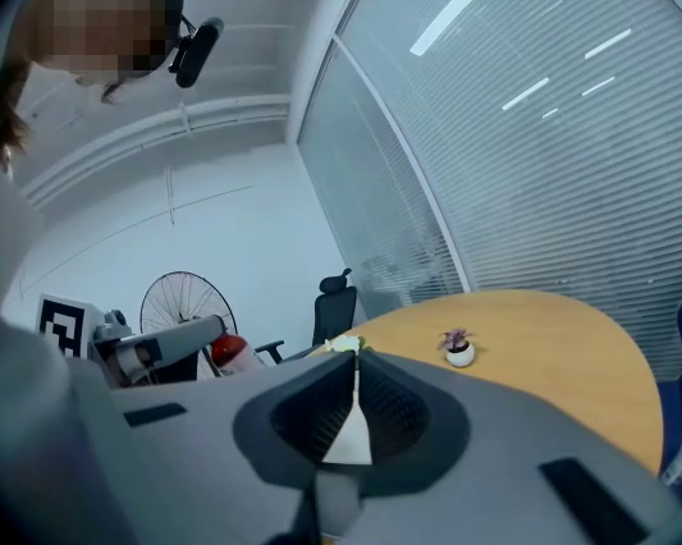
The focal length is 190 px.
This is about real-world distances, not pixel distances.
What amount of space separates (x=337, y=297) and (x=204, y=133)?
2.347m

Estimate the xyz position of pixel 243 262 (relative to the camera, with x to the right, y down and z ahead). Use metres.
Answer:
(-0.872, -0.076, 1.661)

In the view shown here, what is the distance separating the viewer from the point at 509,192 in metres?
0.455

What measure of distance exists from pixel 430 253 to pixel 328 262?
3.660ft

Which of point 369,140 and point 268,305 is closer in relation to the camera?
point 369,140

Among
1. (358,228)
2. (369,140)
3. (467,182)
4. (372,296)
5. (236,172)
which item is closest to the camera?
(467,182)

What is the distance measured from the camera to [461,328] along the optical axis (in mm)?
513

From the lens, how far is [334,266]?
1847mm

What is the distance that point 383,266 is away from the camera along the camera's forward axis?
1.267 metres

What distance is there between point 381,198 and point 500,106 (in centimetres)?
72.6

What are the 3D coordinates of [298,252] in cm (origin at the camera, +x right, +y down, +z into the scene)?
(-39.5, -18.1, 178.6)

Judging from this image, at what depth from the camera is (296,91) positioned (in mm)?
1338

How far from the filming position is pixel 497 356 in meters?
0.332

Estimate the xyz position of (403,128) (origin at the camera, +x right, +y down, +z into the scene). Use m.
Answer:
(0.269, -0.643, 0.699)

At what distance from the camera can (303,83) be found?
1.192 meters

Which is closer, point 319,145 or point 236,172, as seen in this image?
point 319,145

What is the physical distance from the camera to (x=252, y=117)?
4.892ft

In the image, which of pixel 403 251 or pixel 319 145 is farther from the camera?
pixel 319 145

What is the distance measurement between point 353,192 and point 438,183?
2.152 feet

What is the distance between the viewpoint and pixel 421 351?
0.511m

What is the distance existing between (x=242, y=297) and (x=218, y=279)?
0.884 feet

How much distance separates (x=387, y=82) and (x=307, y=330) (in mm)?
1852

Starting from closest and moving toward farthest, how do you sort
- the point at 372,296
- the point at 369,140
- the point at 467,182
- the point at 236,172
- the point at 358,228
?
the point at 467,182 < the point at 369,140 < the point at 358,228 < the point at 372,296 < the point at 236,172
